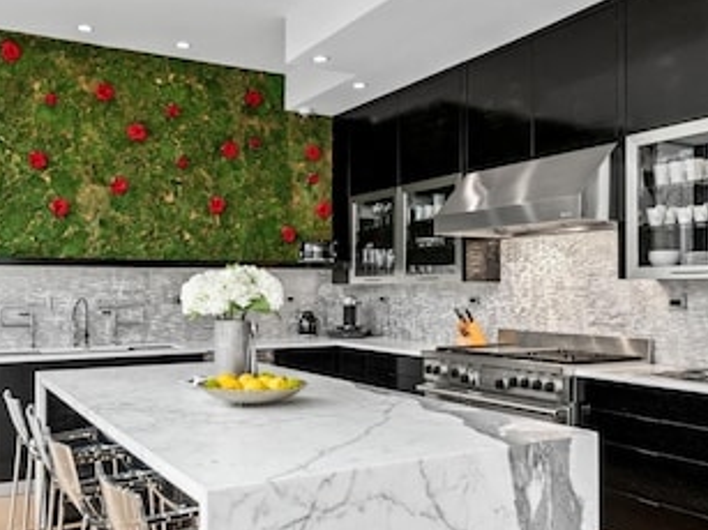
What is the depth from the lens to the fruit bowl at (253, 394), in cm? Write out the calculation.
Opposite edges: (203, 390), (304, 385)
Real span parallel to the image plane ≈ 33.7 cm
Span in pixels = √((304 − 203)² + (390 − 385)²) = 101 px
Focal length ≈ 760 px
Distance = focal length × real span ÷ span in pixels = 760 × 33.7 ÷ 101 = 253.6 cm
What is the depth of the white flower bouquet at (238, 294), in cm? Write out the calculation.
Opposite edges: (179, 295), (284, 289)
Real span parallel to the image plane ≈ 38.1 cm
Span in pixels = √((284 − 179)² + (295 − 289)²) = 105 px
Distance = focal length × real span ÷ span in pixels = 760 × 38.1 ÷ 105 = 275.8 cm
